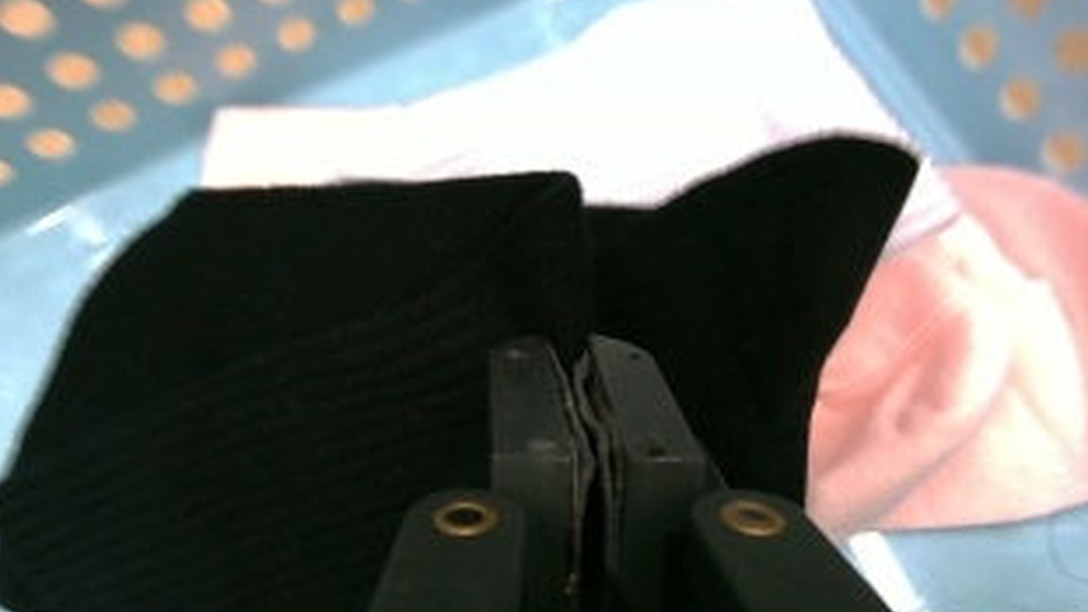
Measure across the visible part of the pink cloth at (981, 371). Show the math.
Real span ~ 7.8 cm
Edges: (981, 169), (981, 522)
Apparent span = 522 - 169 = 353 px
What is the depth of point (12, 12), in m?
0.138
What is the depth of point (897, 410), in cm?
14.9
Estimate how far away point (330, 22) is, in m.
0.174
